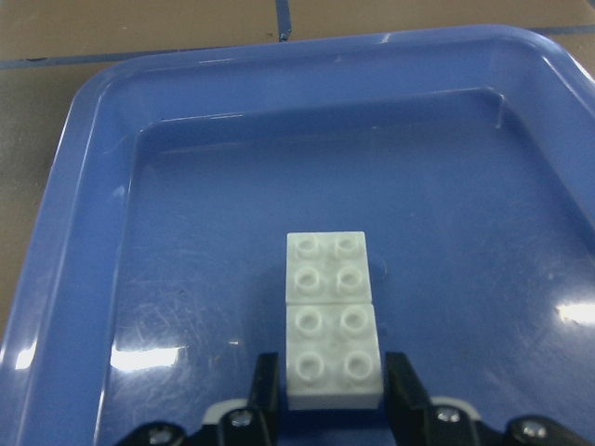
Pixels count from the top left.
Input: Give me the range from the camera to the surface at 406,61.
1: 250 mm
2: 2428 mm
3: 1138 mm
4: 533 mm
Output: 1
Input: Camera-to-surface at 195,96 range?
1: 978 mm
2: 492 mm
3: 248 mm
Output: 3
Input: depth check: the surface at 72,365 vs the surface at 180,33, which is farther
1: the surface at 72,365
2: the surface at 180,33
Output: 2
Input: Camera distance of the surface at 206,328?
1: 175 mm
2: 369 mm
Output: 1
Input: Which one is closer up, the surface at 60,130 or the surface at 349,325?
1: the surface at 349,325
2: the surface at 60,130
Output: 1
Input: How distant is the surface at 206,328 from the surface at 195,96?
1: 491 mm
2: 261 mm
3: 138 mm
Output: 3
Input: The surface at 60,130 to the surface at 180,33, how far?
1: 118 mm
2: 195 mm
3: 71 mm
4: 323 mm
Output: 1
